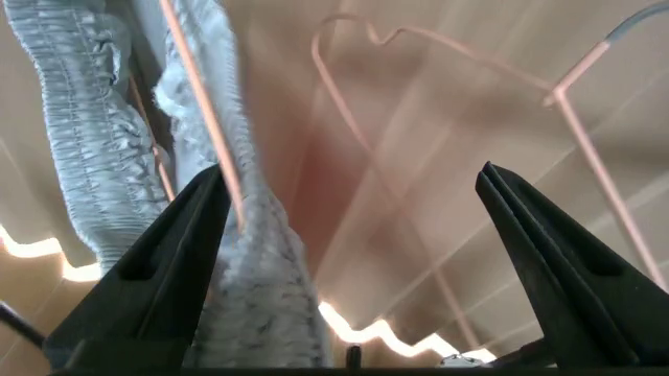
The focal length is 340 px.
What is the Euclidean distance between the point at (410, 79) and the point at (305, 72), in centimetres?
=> Approximately 13.6 cm.
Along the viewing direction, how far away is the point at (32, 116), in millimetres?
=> Approximately 552 mm.
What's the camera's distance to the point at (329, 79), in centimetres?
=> Approximately 45.0 cm.
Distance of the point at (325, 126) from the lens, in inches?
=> Approximately 20.1 in.
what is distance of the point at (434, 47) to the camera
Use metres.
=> Approximately 0.407 m.
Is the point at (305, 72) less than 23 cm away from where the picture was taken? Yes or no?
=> No.
